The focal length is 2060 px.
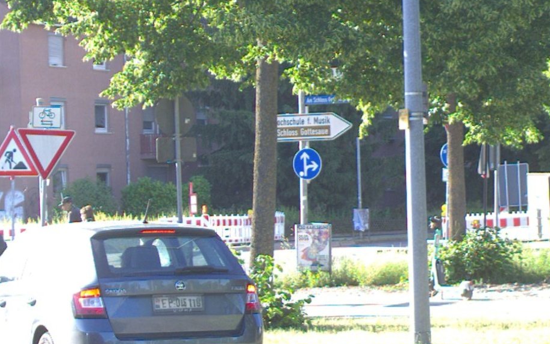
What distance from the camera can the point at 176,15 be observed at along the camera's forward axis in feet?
93.5

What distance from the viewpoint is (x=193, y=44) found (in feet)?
90.6

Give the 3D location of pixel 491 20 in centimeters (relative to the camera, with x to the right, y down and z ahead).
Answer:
(235, -163, 2237)

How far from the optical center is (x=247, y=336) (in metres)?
15.4

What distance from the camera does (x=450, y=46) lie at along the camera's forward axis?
23.2 m

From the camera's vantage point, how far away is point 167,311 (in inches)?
598

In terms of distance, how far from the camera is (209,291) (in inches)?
602

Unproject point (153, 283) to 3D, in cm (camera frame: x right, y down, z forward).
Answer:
(-89, 81, 1516)

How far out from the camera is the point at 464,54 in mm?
23163

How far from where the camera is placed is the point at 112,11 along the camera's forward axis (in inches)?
1086

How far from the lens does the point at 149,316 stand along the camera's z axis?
49.6 feet

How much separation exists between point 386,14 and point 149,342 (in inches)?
461

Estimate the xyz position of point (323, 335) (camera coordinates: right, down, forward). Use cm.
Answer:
(51, 169, 2152)
